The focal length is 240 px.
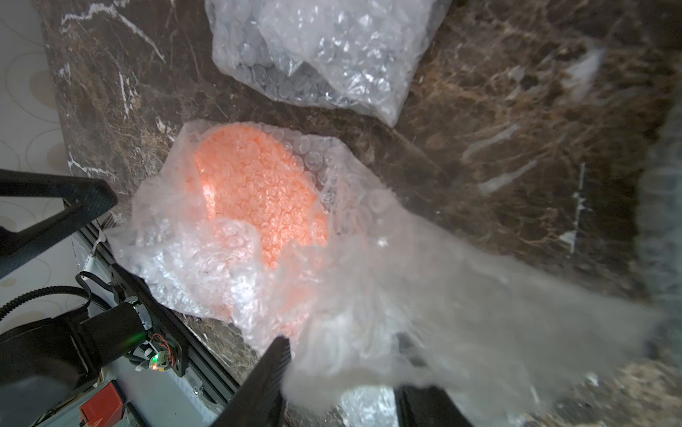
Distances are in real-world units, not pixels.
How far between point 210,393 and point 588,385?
0.39 metres

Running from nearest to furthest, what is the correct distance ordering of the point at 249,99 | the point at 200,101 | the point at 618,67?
1. the point at 618,67
2. the point at 249,99
3. the point at 200,101

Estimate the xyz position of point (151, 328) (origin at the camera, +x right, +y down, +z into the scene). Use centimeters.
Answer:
(-27.0, 15.7, 34.3)

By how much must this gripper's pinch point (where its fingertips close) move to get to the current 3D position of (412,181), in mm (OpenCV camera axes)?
(38, -66, 31)

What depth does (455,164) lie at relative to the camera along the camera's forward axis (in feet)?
0.38

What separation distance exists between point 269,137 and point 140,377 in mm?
604

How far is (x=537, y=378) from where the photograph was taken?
116 millimetres

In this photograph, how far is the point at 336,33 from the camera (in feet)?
0.33

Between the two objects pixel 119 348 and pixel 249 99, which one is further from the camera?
pixel 119 348

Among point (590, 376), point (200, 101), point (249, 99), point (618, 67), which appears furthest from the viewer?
point (200, 101)

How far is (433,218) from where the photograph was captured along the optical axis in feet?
0.41

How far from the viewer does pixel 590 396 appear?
10.8 centimetres

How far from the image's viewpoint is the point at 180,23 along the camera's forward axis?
187 mm

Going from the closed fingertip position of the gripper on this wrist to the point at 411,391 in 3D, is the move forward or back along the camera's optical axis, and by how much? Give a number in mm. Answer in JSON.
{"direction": "back", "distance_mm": 26}

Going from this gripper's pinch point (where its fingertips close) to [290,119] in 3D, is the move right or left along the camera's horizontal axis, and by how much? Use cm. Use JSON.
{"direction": "left", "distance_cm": 3.3}

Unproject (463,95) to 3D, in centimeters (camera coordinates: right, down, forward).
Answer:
(5.5, -4.8, 10.7)

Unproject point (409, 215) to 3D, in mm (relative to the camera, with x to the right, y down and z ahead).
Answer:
(38, 2, 130)

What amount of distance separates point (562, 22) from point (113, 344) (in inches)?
19.62

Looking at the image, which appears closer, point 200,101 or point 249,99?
point 249,99

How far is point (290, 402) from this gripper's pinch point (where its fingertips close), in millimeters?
196

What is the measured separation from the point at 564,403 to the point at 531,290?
5.6 cm

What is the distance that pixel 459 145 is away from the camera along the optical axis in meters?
0.11

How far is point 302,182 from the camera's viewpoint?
0.455ft

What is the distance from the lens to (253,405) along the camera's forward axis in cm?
6.2

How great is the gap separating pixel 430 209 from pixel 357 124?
58mm

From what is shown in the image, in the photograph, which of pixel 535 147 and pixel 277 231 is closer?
pixel 535 147

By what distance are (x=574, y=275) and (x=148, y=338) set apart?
0.47 metres
